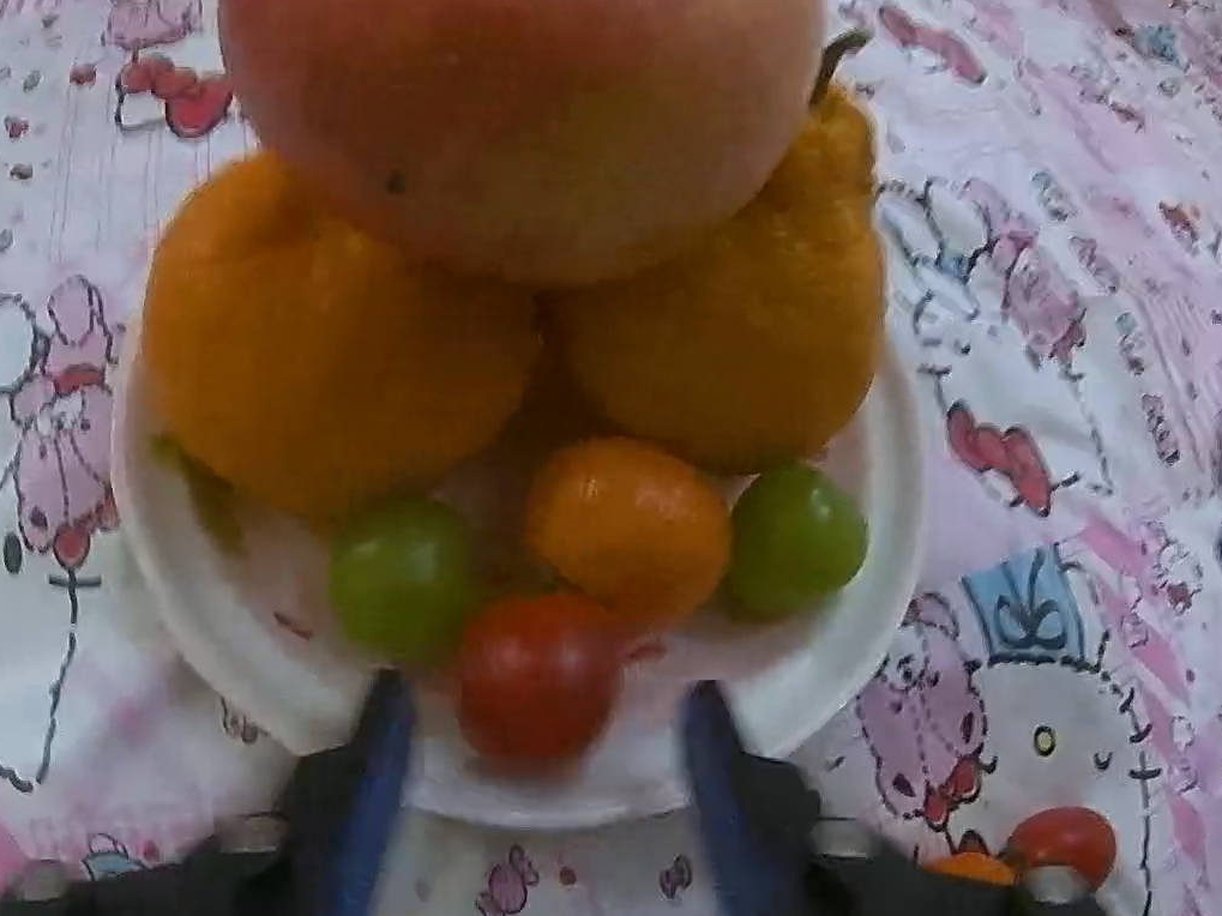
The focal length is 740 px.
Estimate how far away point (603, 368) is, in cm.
14.2
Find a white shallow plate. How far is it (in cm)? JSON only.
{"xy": [250, 619], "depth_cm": 13.9}
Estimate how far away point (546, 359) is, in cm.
15.1
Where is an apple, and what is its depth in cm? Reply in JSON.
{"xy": [523, 23], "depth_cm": 5.9}
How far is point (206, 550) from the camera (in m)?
0.143
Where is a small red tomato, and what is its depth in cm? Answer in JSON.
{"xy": [542, 662], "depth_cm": 12.7}
